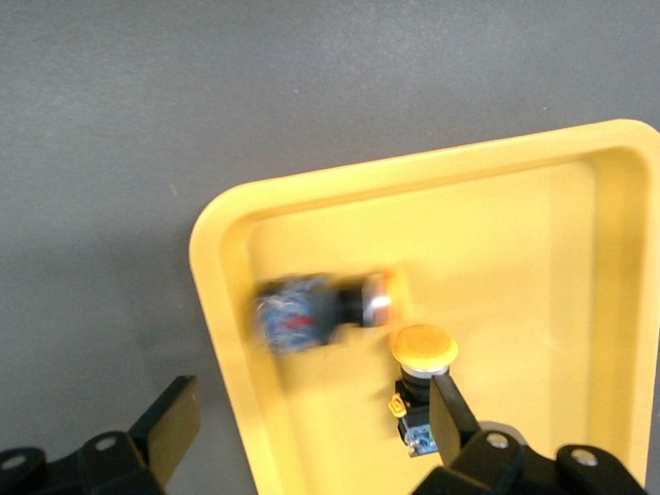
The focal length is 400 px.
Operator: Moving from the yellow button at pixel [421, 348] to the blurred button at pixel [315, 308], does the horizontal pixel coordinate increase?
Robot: no
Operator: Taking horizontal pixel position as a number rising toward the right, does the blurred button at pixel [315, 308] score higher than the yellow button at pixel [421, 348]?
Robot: no
